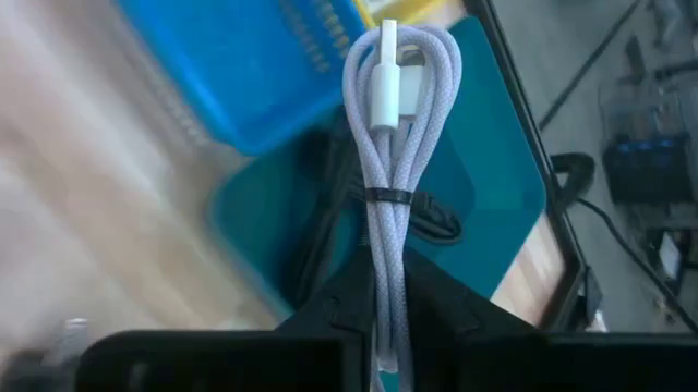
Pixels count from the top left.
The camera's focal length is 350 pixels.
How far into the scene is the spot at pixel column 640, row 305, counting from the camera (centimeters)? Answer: 309.7cm
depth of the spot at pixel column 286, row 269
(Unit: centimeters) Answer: 23.8cm
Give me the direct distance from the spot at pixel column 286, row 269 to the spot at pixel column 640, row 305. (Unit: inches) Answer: 156.4in
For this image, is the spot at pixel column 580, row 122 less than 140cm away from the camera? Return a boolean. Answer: false
